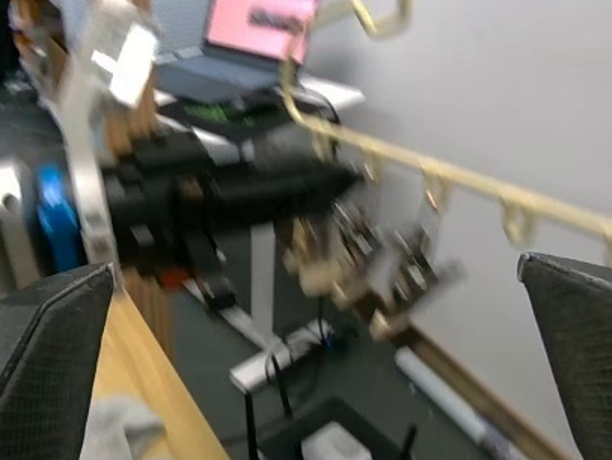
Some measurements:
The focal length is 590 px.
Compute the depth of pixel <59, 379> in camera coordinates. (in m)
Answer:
Approx. 0.079 m
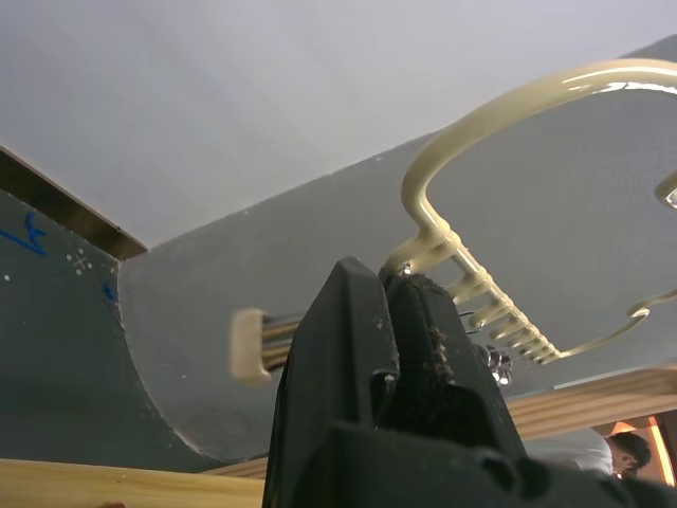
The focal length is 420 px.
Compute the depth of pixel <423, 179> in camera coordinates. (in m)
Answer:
Approx. 0.085 m
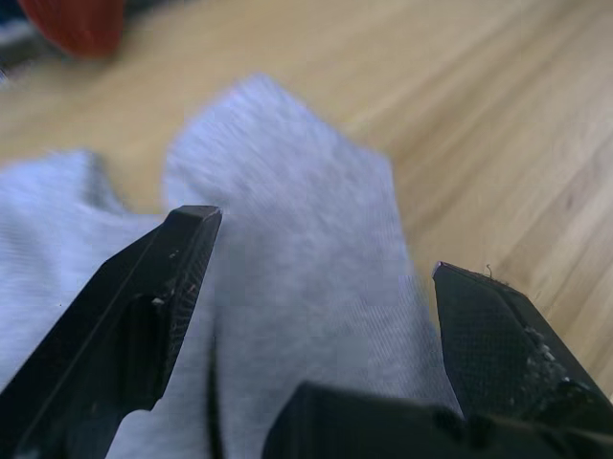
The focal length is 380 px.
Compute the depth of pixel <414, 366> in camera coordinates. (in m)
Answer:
Approx. 0.107 m
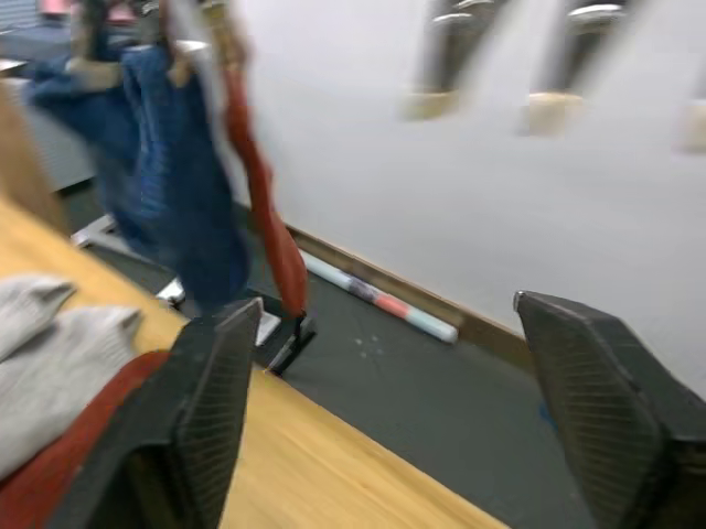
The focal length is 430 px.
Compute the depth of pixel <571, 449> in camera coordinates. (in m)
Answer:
Approx. 0.080 m
